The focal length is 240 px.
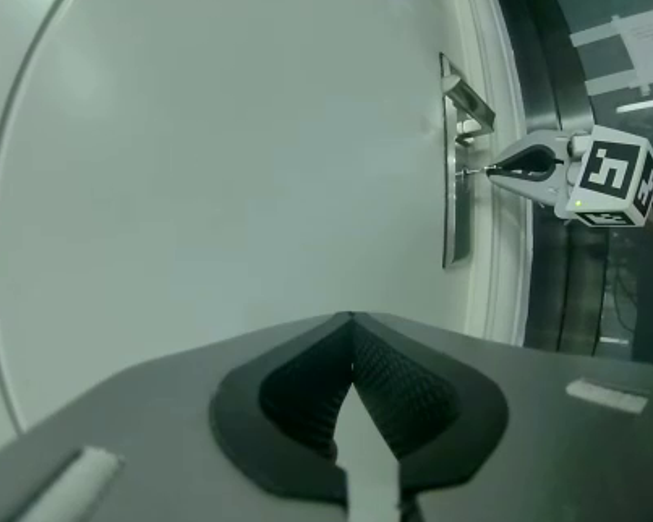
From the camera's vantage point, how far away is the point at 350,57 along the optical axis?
18.9cm

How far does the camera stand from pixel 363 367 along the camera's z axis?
0.349 feet

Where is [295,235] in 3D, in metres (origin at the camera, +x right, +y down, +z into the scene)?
(-0.025, -0.020, 0.195)

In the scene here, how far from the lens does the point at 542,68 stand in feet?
1.242

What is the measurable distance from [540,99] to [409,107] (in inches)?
21.55

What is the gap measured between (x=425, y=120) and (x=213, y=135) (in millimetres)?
252

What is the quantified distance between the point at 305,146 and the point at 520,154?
0.263 m

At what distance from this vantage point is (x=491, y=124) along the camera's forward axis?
0.244m

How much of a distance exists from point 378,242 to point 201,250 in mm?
159

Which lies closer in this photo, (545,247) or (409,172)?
(409,172)

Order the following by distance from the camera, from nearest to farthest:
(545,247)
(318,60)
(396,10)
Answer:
(318,60) → (396,10) → (545,247)

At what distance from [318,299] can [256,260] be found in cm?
6.4

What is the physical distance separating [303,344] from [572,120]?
0.861 m

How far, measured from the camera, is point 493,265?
1.106 ft

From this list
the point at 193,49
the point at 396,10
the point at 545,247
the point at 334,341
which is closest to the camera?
the point at 334,341

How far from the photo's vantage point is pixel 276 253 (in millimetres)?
189

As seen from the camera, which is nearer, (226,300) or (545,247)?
(226,300)

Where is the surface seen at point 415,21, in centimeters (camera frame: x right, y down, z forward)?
(12.5, -33.8, 22.7)

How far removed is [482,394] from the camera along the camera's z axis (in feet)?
0.186

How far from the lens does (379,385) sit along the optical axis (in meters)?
0.096

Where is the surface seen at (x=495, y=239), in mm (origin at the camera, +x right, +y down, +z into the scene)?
(262, -23, 333)

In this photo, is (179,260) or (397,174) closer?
(179,260)

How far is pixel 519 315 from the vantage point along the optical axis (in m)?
0.373
